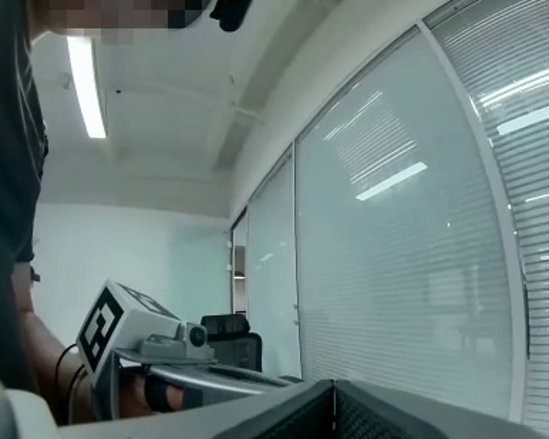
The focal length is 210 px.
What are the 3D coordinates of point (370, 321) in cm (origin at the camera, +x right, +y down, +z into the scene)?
(33.9, 37.1, 66.6)

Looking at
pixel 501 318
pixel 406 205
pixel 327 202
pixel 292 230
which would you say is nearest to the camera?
pixel 501 318

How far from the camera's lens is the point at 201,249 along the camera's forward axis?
2.792 metres

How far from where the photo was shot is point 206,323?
127.8 centimetres

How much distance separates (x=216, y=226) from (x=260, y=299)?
1513 mm

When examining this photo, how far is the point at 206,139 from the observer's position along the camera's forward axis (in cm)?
287.0

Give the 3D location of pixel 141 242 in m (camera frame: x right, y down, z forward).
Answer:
(-1.654, 0.217, 2.634)

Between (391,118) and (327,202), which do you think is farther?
(327,202)

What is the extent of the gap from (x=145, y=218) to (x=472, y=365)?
10.699 ft

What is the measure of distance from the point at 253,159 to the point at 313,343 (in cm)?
190.9

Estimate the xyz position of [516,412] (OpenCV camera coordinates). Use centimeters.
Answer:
(51.5, 41.6, 14.7)

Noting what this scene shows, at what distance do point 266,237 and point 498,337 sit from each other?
156.4 cm

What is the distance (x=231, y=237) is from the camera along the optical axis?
2.949m

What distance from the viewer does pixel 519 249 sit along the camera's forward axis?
284 mm

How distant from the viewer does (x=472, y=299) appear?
0.363 metres

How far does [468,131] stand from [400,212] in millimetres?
337

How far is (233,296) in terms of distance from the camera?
103.13 inches

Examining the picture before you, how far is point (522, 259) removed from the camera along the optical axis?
27.4 centimetres

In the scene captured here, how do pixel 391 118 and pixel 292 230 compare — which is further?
pixel 292 230

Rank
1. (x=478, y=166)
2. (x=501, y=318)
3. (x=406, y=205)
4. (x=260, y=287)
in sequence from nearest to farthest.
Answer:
(x=501, y=318) → (x=478, y=166) → (x=406, y=205) → (x=260, y=287)

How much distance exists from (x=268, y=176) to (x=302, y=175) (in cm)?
60.2

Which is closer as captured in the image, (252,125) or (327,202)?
(327,202)

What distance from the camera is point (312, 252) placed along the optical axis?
110.4cm
